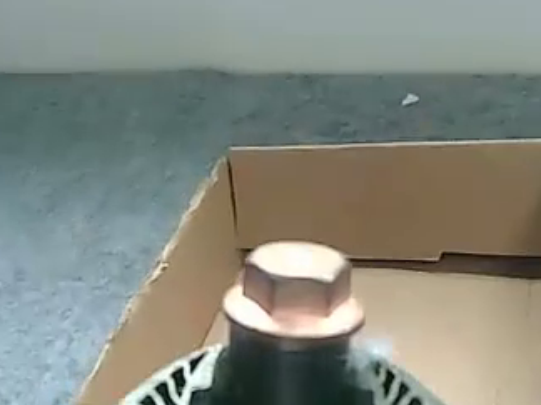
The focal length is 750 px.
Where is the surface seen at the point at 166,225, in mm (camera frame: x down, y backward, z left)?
(13, -411, 56)

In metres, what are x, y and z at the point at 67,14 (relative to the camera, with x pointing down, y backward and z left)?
(-0.138, -0.572, 0.148)

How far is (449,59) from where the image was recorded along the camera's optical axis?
1.516 feet

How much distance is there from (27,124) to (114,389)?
1.071 feet

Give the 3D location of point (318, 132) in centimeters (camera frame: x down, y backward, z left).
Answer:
(-4.2, -44.7, -2.8)

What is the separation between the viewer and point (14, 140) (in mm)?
534

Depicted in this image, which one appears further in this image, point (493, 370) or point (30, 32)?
point (30, 32)

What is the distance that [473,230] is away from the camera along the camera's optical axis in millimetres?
317

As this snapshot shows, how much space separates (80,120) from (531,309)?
0.35 m

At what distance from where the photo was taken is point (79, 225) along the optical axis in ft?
1.41

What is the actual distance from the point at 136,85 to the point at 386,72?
0.19 meters

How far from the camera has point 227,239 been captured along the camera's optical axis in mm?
353

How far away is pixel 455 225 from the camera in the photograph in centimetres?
32.0

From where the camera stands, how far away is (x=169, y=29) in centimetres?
54.1

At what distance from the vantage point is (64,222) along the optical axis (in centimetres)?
43.8

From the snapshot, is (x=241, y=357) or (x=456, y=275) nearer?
(x=241, y=357)

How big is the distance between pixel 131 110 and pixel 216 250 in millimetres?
217

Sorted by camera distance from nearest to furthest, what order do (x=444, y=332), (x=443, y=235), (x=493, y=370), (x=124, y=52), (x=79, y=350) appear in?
(x=493, y=370)
(x=444, y=332)
(x=443, y=235)
(x=79, y=350)
(x=124, y=52)

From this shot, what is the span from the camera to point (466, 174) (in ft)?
1.02

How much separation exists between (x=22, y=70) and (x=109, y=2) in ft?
0.41

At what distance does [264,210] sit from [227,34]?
0.678 feet

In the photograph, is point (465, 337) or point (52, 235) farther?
point (52, 235)

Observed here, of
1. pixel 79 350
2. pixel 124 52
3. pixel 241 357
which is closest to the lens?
pixel 241 357
